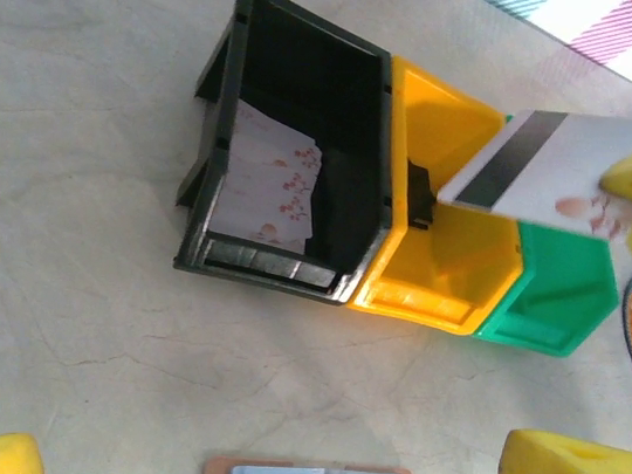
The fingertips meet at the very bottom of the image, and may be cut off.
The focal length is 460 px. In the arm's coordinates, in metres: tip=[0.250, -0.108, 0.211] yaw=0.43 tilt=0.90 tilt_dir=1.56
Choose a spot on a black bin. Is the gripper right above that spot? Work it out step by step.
Black bin: pixel (308, 73)
Spot straight below the gripper: (105, 447)
Offset right in the picture ≈ 0.106 m
Offset up in the picture ≈ 0.258 m
Picture right, in the arm's axes = (cos(yaw), sin(yaw)) = (cos(0.43), sin(0.43)) = (0.909, 0.417)
Picture up, in the arm's axes = (-sin(yaw), cos(yaw)) = (-0.417, 0.909)
Move = offset right × picture right + offset up × picture up = 0.106 × (0.909, 0.417) + 0.258 × (-0.417, 0.909) = (-0.011, 0.279) m
New position = tip + move = (0.250, -0.108) + (-0.011, 0.279) = (0.239, 0.171) m
Distance to move = √((-0.011)² + 0.279²) = 0.279 m
Lined up (within 0.02 m)? 0.279 ≥ 0.02, so no
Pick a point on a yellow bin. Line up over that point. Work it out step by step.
Yellow bin: pixel (442, 277)
Spot straight below the gripper: (105, 447)
Offset right in the picture ≈ 0.257 m
Offset up in the picture ≈ 0.133 m
Picture right, in the arm's axes = (cos(yaw), sin(yaw)) = (cos(0.43), sin(0.43)) = (0.909, 0.417)
Picture up, in the arm's axes = (-sin(yaw), cos(yaw)) = (-0.417, 0.909)
Move = offset right × picture right + offset up × picture up = 0.257 × (0.909, 0.417) + 0.133 × (-0.417, 0.909) = (0.178, 0.228) m
New position = tip + move = (0.250, -0.108) + (0.178, 0.228) = (0.428, 0.120) m
Distance to move = √(0.178² + 0.228²) = 0.289 m
Lined up before moving (within 0.02 m)? 0.289 ≥ 0.02, so no
